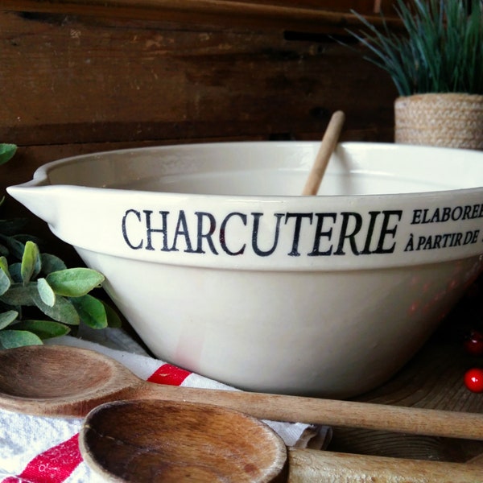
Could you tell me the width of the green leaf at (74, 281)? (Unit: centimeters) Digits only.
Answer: 1.7
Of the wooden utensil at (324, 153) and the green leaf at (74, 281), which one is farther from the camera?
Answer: wooden utensil
